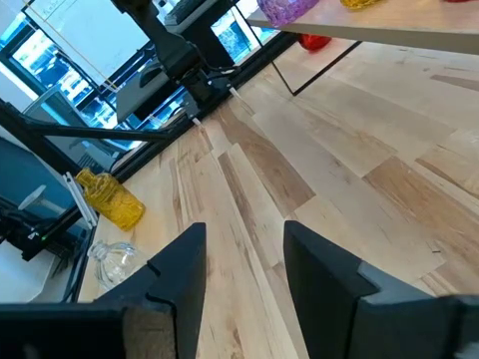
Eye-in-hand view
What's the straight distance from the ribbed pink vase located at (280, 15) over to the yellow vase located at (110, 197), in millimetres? about 398 millimetres
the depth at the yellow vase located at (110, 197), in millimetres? about 568 millimetres
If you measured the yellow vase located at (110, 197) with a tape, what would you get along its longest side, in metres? about 0.134 metres
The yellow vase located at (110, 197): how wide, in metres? about 0.059 metres
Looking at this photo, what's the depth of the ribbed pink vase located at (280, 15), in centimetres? about 34.0 centimetres
